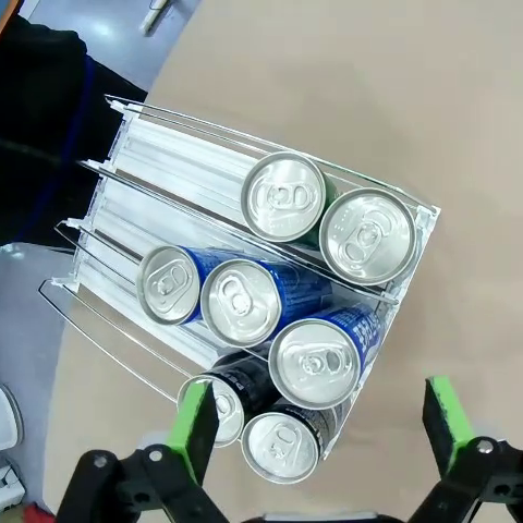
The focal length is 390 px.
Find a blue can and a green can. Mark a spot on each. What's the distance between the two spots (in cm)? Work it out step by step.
Blue can: at (252, 296), depth ≈ 22.2 cm
Green can: at (289, 193), depth ≈ 21.8 cm
Gap across the image ≈ 6.2 cm
Depth gap = 22.2 - 21.8 = 0.4 cm
Total distance = sqrt(gap across the image^2 + depth gap^2) = sqrt(6.2^2 + 0.4^2) = 6.2 cm
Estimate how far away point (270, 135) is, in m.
0.372
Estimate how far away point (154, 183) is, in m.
0.402
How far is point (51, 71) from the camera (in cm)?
39.0
